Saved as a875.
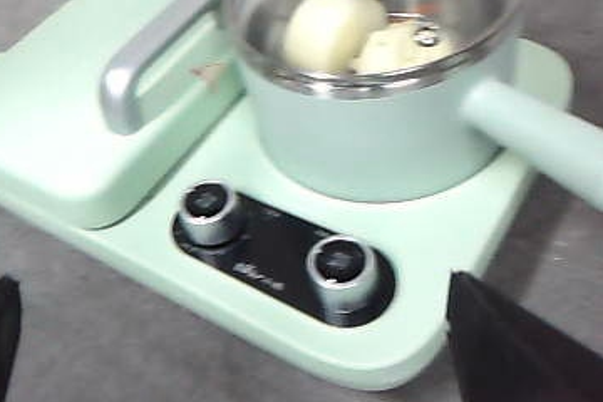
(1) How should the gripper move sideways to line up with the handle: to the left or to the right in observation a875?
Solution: Right
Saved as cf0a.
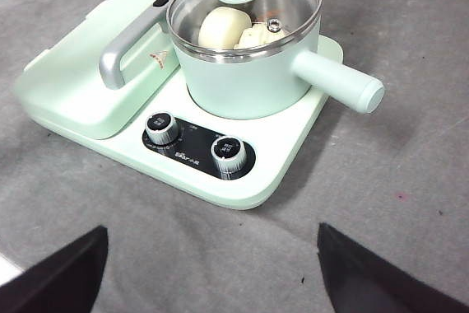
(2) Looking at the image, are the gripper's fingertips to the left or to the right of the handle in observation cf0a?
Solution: Right
